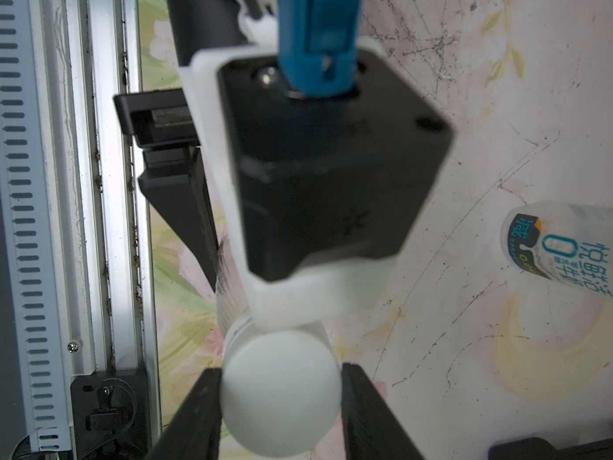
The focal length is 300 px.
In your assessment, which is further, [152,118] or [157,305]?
[157,305]

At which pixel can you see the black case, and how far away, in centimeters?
(591,458), 36.2 centimeters

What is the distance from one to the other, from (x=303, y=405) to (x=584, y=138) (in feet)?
1.34

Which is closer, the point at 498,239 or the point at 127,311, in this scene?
the point at 127,311

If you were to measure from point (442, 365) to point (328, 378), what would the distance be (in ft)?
1.03

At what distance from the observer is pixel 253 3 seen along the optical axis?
0.216ft

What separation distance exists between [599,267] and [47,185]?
18.38 inches

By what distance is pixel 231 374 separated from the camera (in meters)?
0.09

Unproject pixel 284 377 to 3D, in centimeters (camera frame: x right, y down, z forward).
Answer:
(-0.7, 4.2, 9.3)

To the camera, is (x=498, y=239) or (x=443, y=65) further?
(x=498, y=239)

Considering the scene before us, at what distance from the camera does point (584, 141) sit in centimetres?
34.1

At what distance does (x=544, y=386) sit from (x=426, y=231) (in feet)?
0.77

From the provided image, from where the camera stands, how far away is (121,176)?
0.26 metres

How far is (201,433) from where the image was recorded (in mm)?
76

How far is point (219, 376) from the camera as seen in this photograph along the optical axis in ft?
0.30

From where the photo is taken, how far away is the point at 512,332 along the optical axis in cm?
36.6

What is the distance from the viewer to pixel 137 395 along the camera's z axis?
296 millimetres

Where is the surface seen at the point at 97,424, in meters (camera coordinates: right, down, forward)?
(-0.210, 0.181, 0.285)
